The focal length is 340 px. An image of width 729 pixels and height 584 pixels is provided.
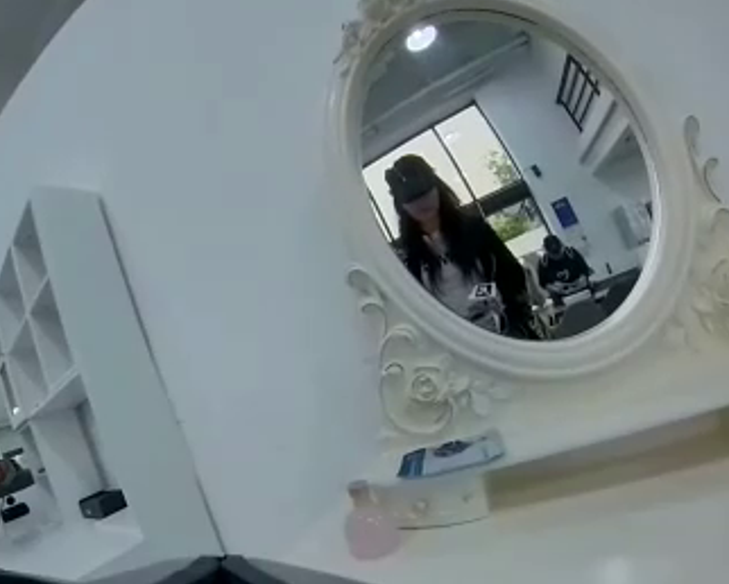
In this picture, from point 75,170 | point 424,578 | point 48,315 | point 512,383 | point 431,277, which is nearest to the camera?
point 424,578

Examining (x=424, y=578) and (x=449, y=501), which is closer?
(x=424, y=578)

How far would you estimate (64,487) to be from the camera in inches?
33.33

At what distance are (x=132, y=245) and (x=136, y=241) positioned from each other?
0.029 metres

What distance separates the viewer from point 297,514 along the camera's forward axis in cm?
70.8

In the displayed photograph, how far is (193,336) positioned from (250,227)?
0.333m

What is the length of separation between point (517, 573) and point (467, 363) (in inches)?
12.00

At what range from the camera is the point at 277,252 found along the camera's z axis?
0.737m

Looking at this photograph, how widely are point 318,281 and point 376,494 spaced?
413 mm

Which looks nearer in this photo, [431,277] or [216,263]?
[431,277]

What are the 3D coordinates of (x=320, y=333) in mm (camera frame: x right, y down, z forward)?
(-86, 83, 701)

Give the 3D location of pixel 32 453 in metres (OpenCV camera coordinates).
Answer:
(-1.419, 0.664, 0.898)

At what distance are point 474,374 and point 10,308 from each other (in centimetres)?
172.7

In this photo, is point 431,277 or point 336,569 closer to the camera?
point 336,569

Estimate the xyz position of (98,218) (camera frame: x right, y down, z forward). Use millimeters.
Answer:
(-844, -303, 930)

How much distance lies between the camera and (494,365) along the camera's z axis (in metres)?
0.536

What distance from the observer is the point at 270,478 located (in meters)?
0.741

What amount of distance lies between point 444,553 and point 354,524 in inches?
5.12

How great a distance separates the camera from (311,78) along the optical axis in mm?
690

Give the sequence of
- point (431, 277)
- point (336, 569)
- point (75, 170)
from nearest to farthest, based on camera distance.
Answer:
point (336, 569) → point (431, 277) → point (75, 170)

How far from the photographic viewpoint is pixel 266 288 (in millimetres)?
748

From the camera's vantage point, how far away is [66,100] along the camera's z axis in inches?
43.28

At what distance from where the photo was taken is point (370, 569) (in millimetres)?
376
